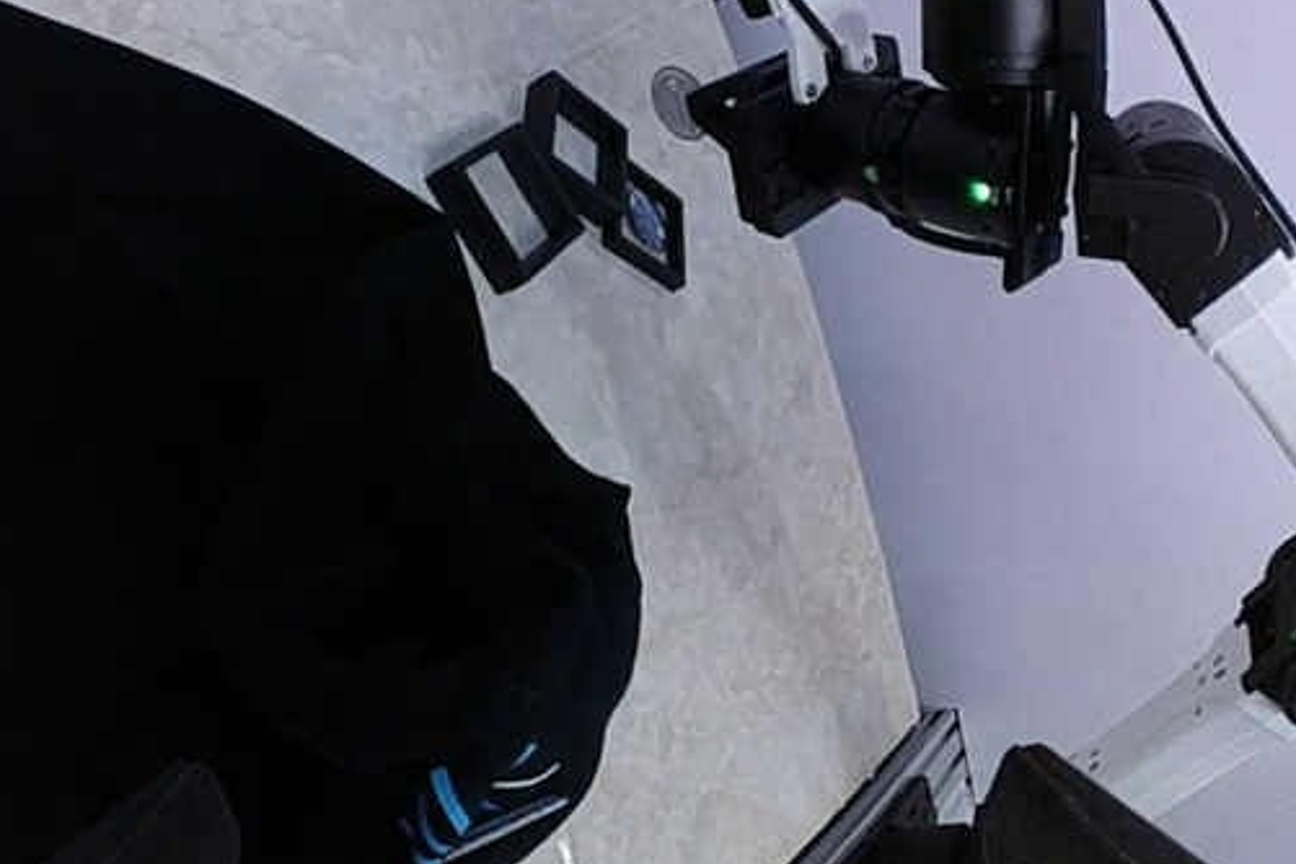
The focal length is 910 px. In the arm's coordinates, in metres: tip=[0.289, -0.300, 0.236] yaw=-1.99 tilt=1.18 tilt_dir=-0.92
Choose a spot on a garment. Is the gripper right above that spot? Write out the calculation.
Garment: pixel (249, 529)
Going straight down, the gripper lands at: (42, 757)
Offset right in the picture ≈ 0.034 m
Offset up in the picture ≈ 0.075 m
Picture right, in the arm's axes = (cos(yaw), sin(yaw)) = (cos(-1.99), sin(-1.99)) = (-0.407, -0.913)
Picture up, in the arm's axes = (-sin(yaw), cos(yaw)) = (0.913, -0.407)
Move = offset right * picture right + offset up * picture up = 0.034 * (-0.407, -0.913) + 0.075 * (0.913, -0.407) = (0.055, -0.062) m
Target = tip + move = (0.289, -0.300) + (0.055, -0.062) = (0.344, -0.362) m
Distance to move = sqrt(0.055^2 + (-0.062)^2) = 0.083 m
Lined up (within 0.02 m)? 0.083 >= 0.02, so no
